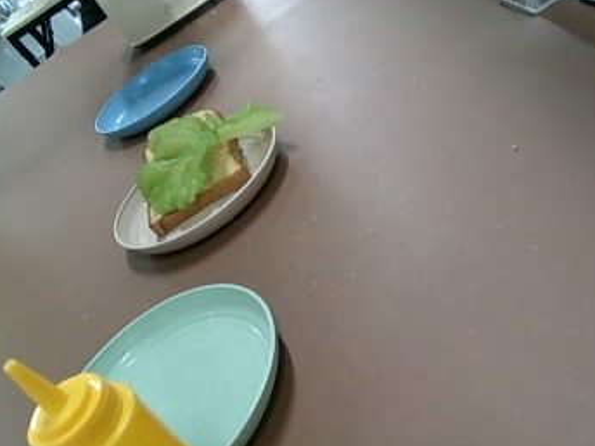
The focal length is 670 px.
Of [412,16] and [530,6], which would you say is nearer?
[530,6]

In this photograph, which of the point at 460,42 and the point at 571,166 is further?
the point at 460,42

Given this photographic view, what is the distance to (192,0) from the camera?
1275 mm

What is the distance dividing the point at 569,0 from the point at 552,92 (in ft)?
0.478

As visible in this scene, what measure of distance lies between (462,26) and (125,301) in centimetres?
43.9

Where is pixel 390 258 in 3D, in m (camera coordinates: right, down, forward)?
(0.068, 0.026, 0.485)

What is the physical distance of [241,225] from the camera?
63.4cm

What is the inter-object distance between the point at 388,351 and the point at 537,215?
0.136 metres

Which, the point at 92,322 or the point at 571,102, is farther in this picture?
the point at 92,322

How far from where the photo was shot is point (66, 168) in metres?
1.037

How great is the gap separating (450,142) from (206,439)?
0.303 m

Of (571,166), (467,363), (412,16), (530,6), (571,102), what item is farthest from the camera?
(412,16)

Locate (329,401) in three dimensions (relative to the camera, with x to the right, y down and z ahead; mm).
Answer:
(20, 112, 413)

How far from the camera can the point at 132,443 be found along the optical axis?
27.9 cm

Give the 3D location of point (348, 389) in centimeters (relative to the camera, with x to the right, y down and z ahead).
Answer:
(3.2, 10.4, 41.2)

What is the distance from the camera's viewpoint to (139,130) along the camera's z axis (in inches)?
37.68

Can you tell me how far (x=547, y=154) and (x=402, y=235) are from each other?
0.121 meters

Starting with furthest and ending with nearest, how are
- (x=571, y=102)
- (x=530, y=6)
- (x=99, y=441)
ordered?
1. (x=530, y=6)
2. (x=571, y=102)
3. (x=99, y=441)

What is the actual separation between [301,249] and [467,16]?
33.7 centimetres

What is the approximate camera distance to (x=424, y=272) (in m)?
0.455

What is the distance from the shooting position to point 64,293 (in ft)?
2.380

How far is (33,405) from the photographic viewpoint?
595 millimetres

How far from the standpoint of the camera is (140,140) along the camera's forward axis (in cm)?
95.2
